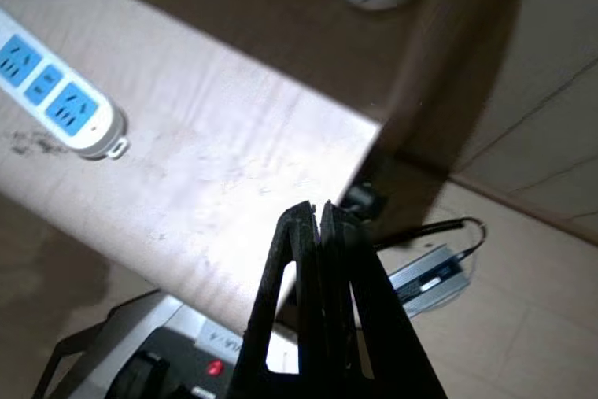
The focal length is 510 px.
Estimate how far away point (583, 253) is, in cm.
110.4
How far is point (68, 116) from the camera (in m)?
0.422
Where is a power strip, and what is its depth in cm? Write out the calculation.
Location: (27, 70)
Edges: (21, 105), (61, 58)
Span in the image = √((61 - 21)² + (105 - 58)²) = 62 px
Real span ≈ 5.3 cm
Depth = focal length × real span / span in the image = 510 × 5.3 / 62 = 43.6 cm
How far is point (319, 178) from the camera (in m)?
0.408
